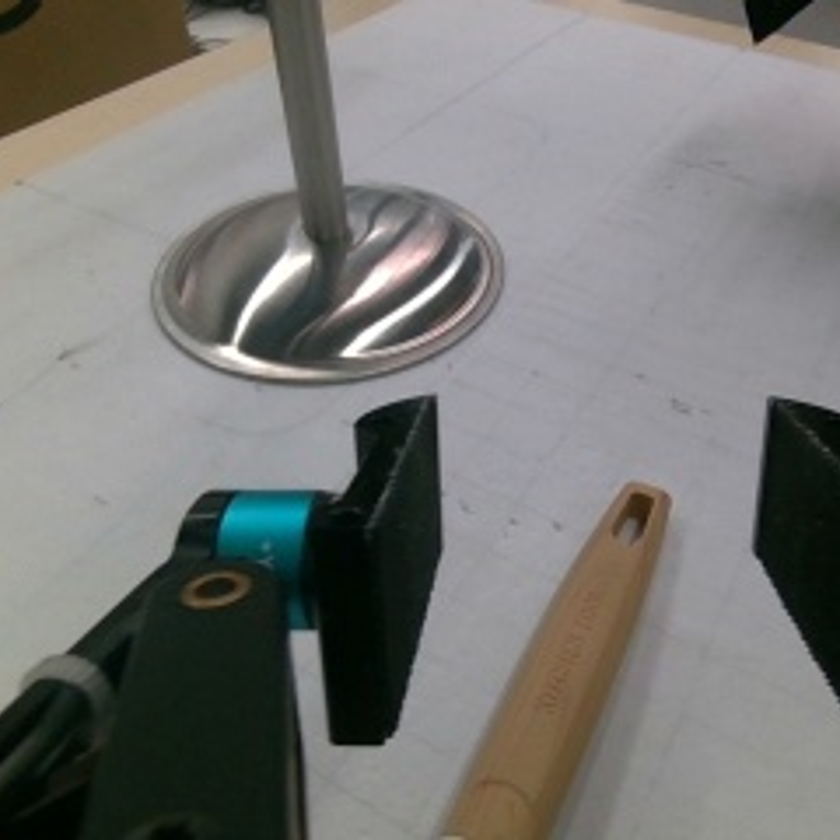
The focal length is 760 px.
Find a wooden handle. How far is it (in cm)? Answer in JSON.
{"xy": [558, 673], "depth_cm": 18.5}
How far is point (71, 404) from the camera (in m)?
0.266
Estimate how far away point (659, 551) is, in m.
0.227
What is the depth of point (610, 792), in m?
0.181
